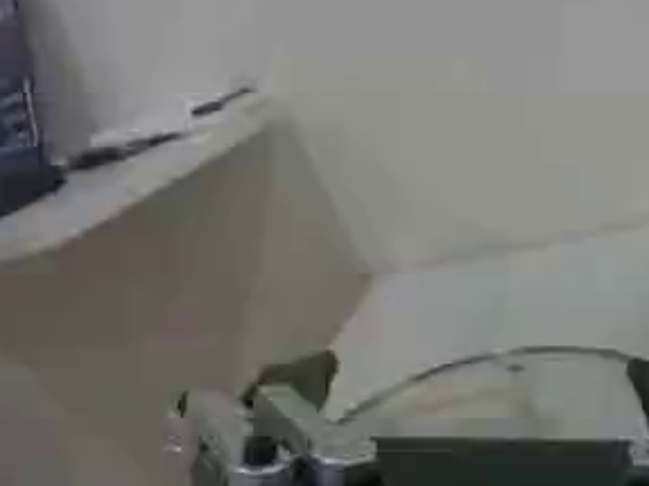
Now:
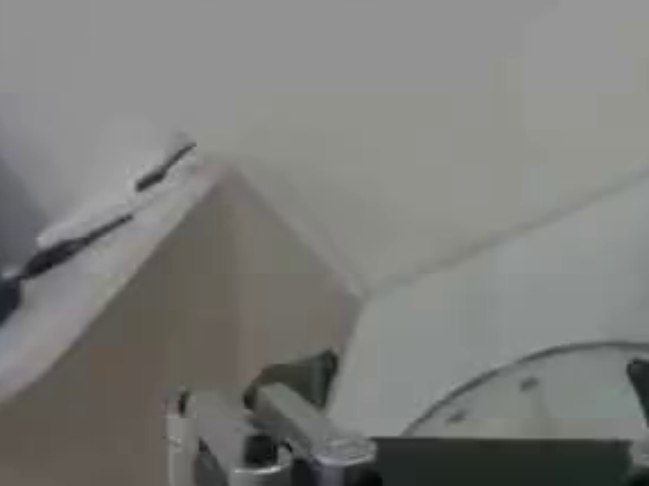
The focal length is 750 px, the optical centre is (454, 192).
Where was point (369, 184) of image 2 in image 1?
[409, 163]
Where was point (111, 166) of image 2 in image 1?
[172, 92]
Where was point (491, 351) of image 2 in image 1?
[486, 338]
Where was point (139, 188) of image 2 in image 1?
[193, 114]
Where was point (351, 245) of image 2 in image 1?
[378, 218]
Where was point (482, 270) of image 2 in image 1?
[496, 268]
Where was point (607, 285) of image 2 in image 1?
[612, 302]
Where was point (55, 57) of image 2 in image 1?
out of view
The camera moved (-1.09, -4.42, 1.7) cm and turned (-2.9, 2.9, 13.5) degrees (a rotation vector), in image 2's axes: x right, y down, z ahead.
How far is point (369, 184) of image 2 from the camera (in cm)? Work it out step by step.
Match in image 1: (409, 163)
Lens distortion: small
With the camera's turn undone = (409, 163) rotated by (2.9, -2.9, -13.5) degrees = (361, 141)
Shift in y = 141 - 184 = -43 px
Pixels from centre = 141 - 192 = -51 px
Depth = (focal length × move down - pixels from centre × move ahead) / shift = (750 × (-4.42) - (-51) × 1.7) / (-43) = (-3315 - (-86.7)) / (-43) = -3228.3 / (-43) = 75.1 cm
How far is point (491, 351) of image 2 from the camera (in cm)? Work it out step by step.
Match in image 1: (486, 338)
Lens distortion: small
With the camera's turn undone = (486, 338) rotated by (2.9, -2.9, -13.5) degrees = (477, 292)
Shift in y = 292 - 351 = -59 px
Pixels from centre = 292 - 192 = 100 px
Depth = (focal length × move down - pixels from centre × move ahead) / shift = (750 × (-4.42) - 100 × 1.7) / (-59) = (-3315 - 170) / (-59) = -3485 / (-59) = 59.1 cm
